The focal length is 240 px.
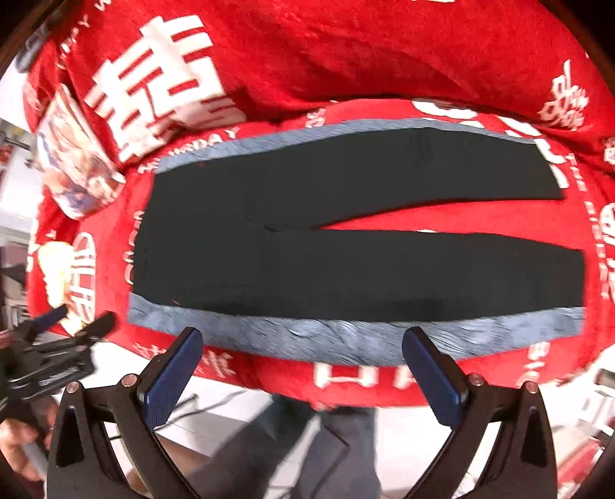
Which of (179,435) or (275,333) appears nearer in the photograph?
(275,333)

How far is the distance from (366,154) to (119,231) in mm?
530

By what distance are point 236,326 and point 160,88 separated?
460 mm

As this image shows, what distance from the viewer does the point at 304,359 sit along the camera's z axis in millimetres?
283

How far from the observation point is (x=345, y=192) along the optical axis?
30.6cm

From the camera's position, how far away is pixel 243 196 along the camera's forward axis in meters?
0.350

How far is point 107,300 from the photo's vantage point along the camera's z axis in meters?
0.405

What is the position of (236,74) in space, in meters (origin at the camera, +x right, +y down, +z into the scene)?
(-0.108, -0.311, 0.292)

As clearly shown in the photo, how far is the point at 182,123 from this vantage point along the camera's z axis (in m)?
0.391

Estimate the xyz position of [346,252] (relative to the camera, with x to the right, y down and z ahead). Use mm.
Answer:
(54, -10, 286)

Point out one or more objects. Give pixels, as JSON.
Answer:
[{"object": "red blanket", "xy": [346, 58]}]

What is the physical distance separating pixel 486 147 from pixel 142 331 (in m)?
0.703

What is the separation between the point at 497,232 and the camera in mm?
243

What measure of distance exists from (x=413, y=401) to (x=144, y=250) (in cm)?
50.6

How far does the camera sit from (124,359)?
87.6cm

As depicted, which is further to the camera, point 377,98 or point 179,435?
point 179,435

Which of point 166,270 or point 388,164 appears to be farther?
point 166,270

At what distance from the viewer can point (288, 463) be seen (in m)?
0.707
